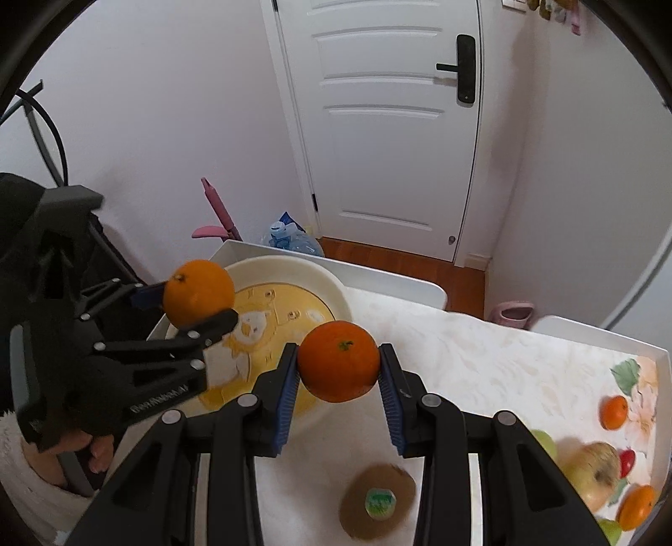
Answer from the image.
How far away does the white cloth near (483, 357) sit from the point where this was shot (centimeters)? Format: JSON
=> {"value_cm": 21}
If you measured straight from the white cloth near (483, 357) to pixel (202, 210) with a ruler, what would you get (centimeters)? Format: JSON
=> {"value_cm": 85}
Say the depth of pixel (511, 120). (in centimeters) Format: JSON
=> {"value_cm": 62}
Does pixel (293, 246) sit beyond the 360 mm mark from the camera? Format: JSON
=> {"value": true}
